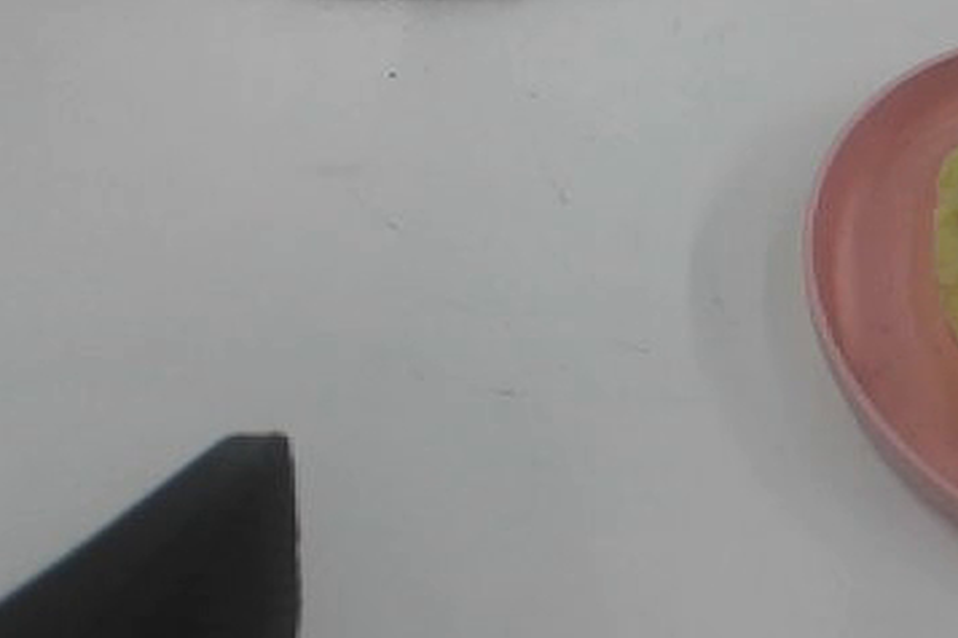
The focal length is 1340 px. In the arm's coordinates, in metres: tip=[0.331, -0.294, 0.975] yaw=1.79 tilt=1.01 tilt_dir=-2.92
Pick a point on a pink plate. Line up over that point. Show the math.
Pink plate: pixel (884, 261)
Going straight down, the gripper lands: below the picture
Gap right in the picture ≈ 0.072 m
Gap up in the picture ≈ 0.197 m
Picture right, in the arm's axes = (cos(yaw), sin(yaw)) = (cos(1.79), sin(1.79)) = (-0.217, 0.976)
Picture up, in the arm's axes = (-sin(yaw), cos(yaw)) = (-0.976, -0.217)
Move = gap right × picture right + gap up × picture up = 0.072 × (-0.217, 0.976) + 0.197 × (-0.976, -0.217) = (-0.208, 0.028) m
Target = tip + move = (0.331, -0.294) + (-0.208, 0.028) = (0.123, -0.266) m
Length of the move = √((-0.208)² + 0.028²) = 0.210 m
Lined up before moving (within 0.02 m)? 0.210 ≥ 0.02, so no
